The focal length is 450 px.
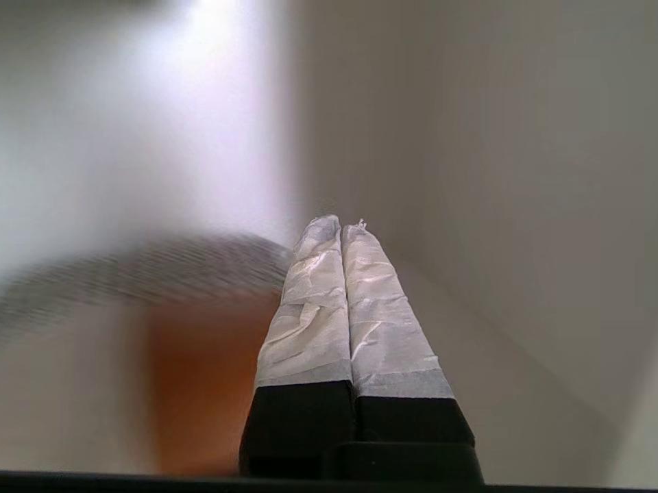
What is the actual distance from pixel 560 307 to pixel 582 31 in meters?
0.27

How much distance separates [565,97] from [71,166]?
555 mm

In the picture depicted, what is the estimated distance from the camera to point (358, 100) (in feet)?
2.06

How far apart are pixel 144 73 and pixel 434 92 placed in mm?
392

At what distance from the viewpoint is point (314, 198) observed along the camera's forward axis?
0.68 metres

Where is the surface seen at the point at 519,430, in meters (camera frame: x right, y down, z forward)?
(0.191, 0.186, 0.467)

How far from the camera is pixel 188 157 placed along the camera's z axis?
0.58 m

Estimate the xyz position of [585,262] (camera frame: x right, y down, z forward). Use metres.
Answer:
(0.245, 0.016, 0.453)

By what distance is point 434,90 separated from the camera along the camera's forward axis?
65.5 cm

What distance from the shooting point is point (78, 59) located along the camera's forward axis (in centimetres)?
49.1

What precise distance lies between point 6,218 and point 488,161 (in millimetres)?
610

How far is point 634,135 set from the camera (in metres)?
0.39

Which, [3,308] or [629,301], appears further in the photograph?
[3,308]

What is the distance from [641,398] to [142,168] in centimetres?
58.3

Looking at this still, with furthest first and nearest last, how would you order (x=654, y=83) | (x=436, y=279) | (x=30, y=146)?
(x=436, y=279), (x=30, y=146), (x=654, y=83)

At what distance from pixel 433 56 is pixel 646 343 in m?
0.43

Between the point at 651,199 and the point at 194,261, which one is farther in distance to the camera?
the point at 194,261

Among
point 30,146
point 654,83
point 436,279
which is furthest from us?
point 436,279

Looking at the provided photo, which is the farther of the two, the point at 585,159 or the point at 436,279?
the point at 436,279

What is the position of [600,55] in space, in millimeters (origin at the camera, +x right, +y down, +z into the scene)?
(234, -166, 410)

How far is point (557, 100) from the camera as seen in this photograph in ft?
1.51

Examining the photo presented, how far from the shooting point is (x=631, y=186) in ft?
1.30

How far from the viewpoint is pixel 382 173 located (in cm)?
69.3
